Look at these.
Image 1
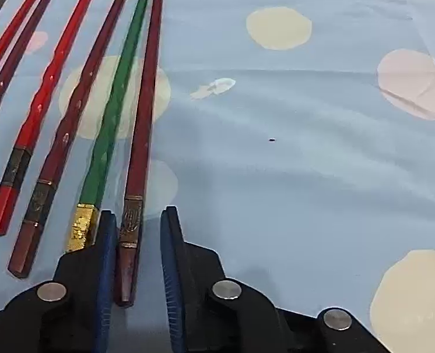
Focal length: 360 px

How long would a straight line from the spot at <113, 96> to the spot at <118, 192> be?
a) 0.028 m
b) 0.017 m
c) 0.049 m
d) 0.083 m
c)
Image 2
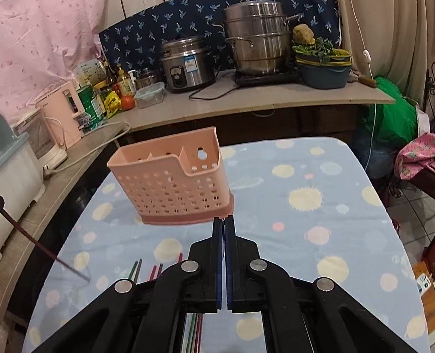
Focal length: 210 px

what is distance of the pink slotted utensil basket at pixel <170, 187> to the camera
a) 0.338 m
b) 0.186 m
a)
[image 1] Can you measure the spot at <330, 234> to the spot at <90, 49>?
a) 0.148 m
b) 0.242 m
a)
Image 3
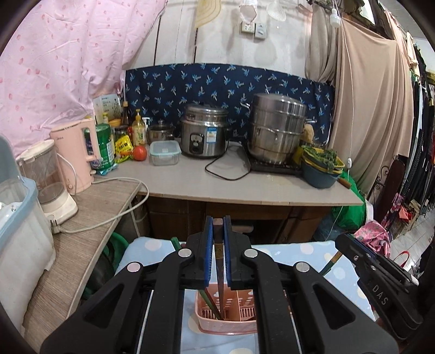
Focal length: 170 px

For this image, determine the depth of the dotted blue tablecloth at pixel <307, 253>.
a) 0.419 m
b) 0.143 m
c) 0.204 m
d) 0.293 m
a)
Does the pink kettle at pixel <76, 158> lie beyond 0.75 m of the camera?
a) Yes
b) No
b)
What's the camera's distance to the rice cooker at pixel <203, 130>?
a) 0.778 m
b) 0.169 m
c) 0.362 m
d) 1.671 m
a)
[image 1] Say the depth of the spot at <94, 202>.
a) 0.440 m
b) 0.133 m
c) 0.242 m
b)
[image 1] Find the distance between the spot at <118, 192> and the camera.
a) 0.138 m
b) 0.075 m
a)
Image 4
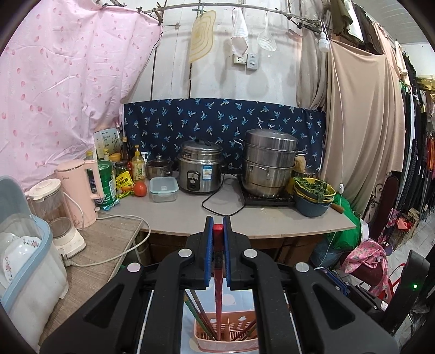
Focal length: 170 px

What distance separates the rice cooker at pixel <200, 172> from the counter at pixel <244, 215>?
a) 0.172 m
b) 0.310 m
b)
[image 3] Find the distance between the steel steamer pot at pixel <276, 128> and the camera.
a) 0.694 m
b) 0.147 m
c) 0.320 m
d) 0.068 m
a)
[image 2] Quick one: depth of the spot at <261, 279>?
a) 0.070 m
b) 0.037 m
a)
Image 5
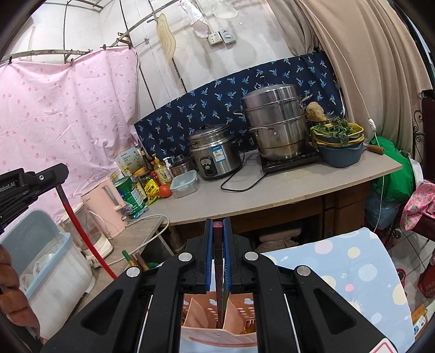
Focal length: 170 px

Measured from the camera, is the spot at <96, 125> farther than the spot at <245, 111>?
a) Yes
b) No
a)
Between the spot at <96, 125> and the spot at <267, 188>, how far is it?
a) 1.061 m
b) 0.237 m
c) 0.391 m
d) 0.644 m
a)
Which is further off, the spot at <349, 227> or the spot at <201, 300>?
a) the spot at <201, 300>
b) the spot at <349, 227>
b)
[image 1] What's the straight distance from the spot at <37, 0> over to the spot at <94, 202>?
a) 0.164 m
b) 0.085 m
a)
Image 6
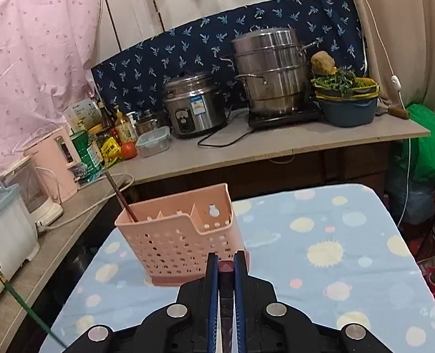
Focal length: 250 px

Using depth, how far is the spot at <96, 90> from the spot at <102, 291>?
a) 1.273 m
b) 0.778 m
a)
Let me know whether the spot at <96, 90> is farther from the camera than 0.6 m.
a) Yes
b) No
a)
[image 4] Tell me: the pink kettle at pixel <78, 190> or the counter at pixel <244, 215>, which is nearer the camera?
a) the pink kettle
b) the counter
a)
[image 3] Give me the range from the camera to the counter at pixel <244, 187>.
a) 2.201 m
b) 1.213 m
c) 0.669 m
c)
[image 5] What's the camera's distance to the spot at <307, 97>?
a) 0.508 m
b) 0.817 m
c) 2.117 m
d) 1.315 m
b)
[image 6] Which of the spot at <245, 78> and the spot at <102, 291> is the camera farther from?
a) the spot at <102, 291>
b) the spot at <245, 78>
b)
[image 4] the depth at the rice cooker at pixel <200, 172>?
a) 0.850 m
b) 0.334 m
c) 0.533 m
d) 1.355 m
a)
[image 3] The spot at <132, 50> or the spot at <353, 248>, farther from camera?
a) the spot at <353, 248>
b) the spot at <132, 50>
b)
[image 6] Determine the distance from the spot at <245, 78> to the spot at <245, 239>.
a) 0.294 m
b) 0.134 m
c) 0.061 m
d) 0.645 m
d)
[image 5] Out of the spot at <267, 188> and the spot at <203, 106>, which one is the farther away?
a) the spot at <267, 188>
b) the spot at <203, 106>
b)
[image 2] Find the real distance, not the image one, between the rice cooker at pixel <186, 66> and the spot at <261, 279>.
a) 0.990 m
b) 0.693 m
a)
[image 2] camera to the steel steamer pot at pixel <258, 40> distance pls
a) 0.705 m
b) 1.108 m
a)
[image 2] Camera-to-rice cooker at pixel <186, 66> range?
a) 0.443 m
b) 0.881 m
b)
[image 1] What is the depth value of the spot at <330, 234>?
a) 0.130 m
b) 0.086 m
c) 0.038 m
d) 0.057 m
a)
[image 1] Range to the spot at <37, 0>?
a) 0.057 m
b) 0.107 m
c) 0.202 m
c)
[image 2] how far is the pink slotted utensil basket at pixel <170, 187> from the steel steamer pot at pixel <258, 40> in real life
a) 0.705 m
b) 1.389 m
a)
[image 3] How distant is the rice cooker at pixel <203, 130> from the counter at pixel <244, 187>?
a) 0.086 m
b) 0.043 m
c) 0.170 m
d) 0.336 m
d)
